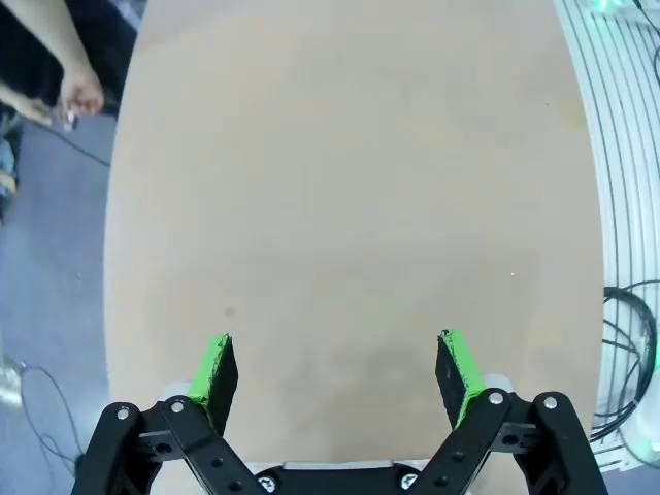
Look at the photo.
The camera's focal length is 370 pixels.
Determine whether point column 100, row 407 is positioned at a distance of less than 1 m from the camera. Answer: no
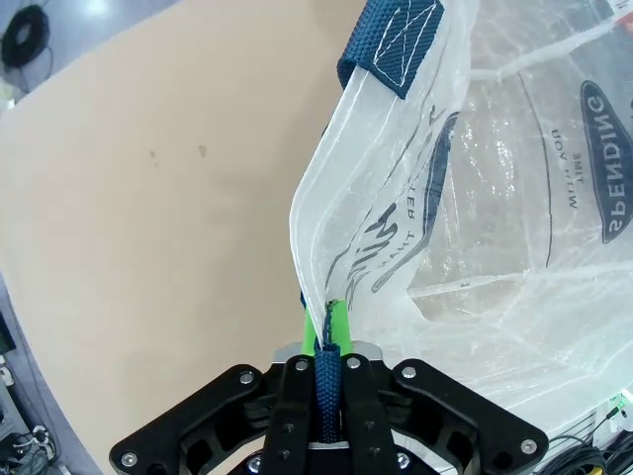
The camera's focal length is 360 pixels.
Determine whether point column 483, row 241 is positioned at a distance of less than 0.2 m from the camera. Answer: no
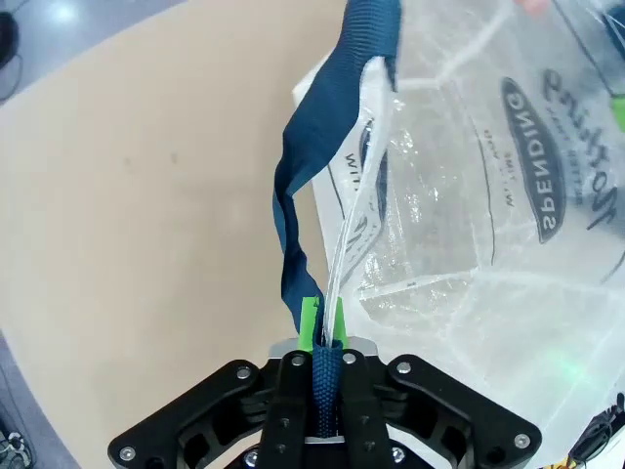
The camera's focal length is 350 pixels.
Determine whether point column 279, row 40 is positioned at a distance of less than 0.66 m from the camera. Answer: yes
